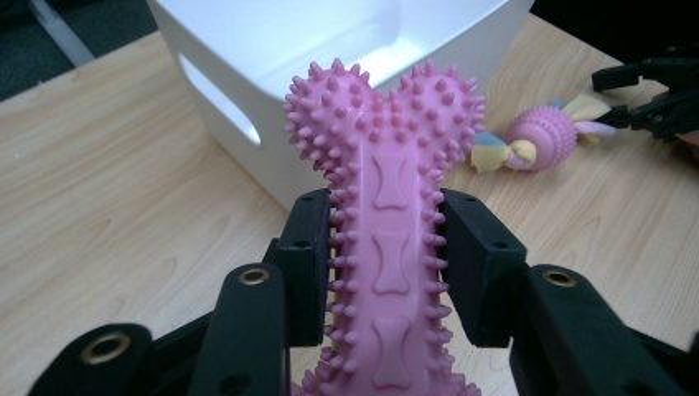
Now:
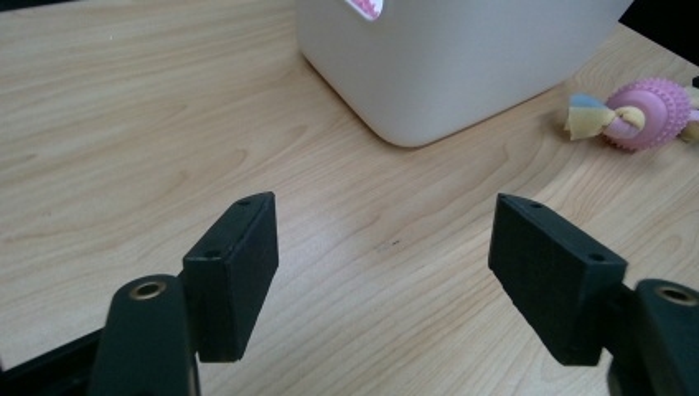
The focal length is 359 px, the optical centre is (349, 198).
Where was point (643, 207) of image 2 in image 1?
[545, 228]
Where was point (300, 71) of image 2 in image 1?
[215, 151]
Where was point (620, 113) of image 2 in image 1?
[514, 149]
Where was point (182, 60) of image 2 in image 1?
[96, 165]
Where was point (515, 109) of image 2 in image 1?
hidden
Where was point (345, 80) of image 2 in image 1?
[254, 171]
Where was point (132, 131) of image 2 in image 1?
[62, 263]
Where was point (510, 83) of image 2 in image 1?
hidden
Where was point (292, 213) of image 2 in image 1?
hidden
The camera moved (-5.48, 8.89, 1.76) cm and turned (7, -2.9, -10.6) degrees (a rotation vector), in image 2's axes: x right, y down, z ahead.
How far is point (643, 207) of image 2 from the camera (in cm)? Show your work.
Match in image 1: (545, 228)
Lens distortion: small
Corrected for the turn = (545, 228) rotated by (-7, 2.9, 10.6) degrees = (561, 314)
Shift in y = 314 - 207 = 107 px
Pixels from centre = 314 - 198 = 116 px
Depth = (focal length * move down - pixels from centre * move ahead) / shift = (359 * 8.89 - 116 * 1.76) / 107 = (3191.51 - 204.16) / 107 = 2987.35 / 107 = 27.9 cm
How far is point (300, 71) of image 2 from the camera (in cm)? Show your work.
Match in image 1: (215, 151)
Lens distortion: small
Corrected for the turn = (215, 151) rotated by (-7, 2.9, 10.6) degrees = (243, 174)
Shift in y = 174 - 71 = 103 px
Pixels from centre = 174 - 198 = -24 px
Depth = (focal length * move down - pixels from centre * move ahead) / shift = (359 * 8.89 - (-24) * 1.76) / 103 = (3191.51 - (-42.24)) / 103 = 3233.75 / 103 = 31.4 cm
